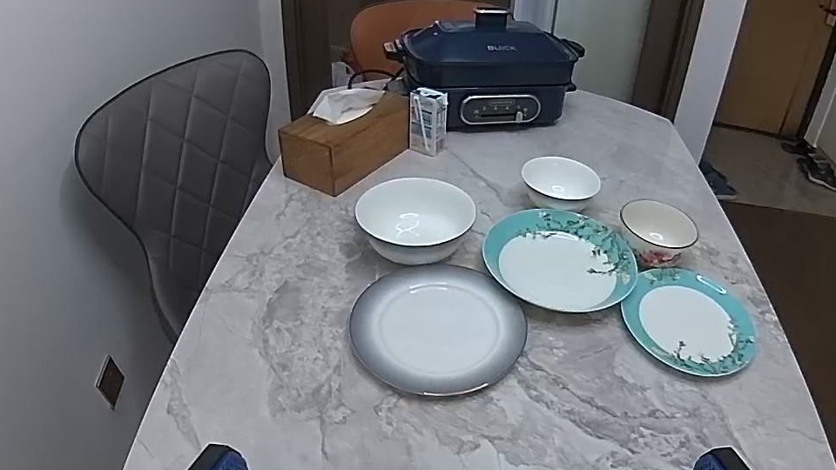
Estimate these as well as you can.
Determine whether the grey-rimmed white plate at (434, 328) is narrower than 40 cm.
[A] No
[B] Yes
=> B
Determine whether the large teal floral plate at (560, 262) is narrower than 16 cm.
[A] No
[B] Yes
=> A
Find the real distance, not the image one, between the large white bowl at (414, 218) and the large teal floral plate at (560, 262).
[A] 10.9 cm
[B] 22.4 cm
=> B
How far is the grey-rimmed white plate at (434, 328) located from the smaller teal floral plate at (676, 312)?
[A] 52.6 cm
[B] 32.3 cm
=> B
